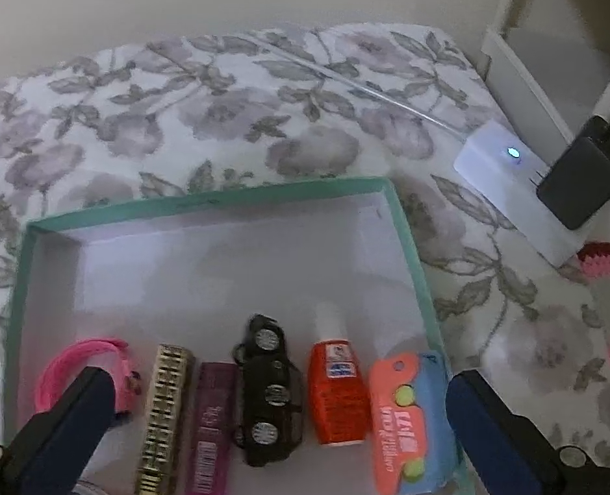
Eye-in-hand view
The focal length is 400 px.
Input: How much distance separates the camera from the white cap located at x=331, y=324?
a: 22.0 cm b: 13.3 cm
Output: a
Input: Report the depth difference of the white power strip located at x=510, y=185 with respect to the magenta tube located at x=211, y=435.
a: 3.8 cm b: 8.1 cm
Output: b
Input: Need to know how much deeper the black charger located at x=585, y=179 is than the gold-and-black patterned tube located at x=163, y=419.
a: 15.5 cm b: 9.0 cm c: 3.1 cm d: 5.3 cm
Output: c
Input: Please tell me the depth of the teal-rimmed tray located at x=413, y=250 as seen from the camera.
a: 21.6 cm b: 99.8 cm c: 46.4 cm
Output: a
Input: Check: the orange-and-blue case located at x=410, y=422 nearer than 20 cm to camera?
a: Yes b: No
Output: a
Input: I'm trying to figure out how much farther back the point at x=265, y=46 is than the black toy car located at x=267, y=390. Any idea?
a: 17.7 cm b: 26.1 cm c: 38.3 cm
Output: a
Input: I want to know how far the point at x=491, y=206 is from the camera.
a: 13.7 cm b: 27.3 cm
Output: b
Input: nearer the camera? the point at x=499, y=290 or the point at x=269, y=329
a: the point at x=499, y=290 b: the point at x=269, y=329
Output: b
